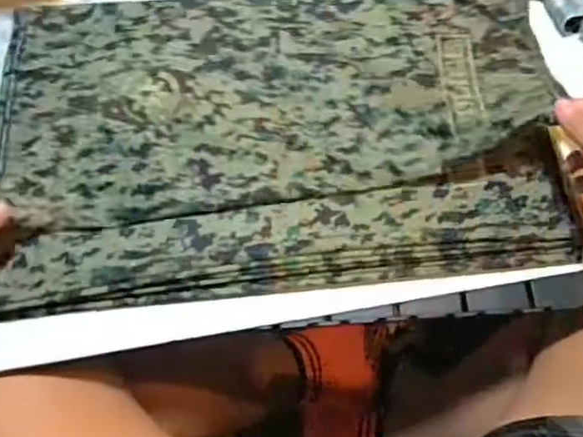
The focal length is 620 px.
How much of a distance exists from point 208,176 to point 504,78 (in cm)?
30.3

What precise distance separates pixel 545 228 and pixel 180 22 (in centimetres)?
39.1

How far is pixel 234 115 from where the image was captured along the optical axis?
57.5 cm

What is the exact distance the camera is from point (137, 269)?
53.4 cm

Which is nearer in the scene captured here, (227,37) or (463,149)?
(463,149)

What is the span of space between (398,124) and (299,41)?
0.426 feet

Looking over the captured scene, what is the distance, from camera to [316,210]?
554 mm

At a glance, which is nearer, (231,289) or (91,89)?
(231,289)

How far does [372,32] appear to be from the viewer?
0.608 meters

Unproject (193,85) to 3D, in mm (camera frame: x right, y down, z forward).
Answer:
(-93, -127, 582)

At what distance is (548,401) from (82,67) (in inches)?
20.87

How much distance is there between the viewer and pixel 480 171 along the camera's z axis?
0.566 metres

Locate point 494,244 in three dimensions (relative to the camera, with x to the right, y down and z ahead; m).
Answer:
(0.172, 0.020, 0.531)

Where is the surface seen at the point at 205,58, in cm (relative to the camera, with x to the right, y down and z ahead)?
(-8.3, -15.5, 58.9)

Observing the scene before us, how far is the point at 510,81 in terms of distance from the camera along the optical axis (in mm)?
587

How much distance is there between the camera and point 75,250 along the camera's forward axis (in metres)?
0.541

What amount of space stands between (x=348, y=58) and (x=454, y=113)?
0.112 m

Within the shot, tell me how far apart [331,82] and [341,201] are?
4.51 inches

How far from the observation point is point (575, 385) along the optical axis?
0.566 meters

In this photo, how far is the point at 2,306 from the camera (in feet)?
1.721

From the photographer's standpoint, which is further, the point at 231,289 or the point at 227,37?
the point at 227,37
